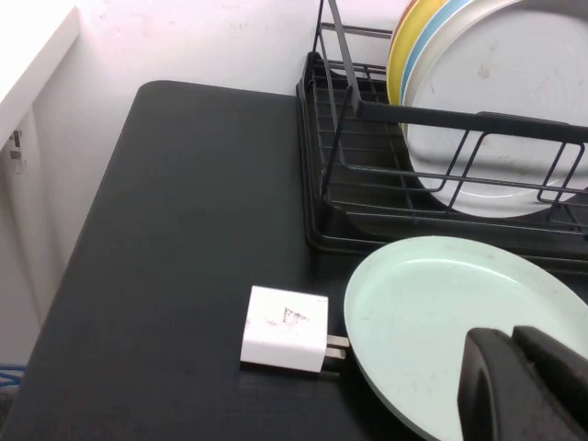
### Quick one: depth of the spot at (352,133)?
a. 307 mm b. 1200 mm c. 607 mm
c.

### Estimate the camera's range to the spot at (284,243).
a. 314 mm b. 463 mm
b.

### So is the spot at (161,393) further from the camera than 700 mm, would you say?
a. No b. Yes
a.

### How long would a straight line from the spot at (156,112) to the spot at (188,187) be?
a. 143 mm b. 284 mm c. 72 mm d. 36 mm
a.

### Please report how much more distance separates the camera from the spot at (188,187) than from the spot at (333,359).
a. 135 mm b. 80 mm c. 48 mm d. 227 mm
a.

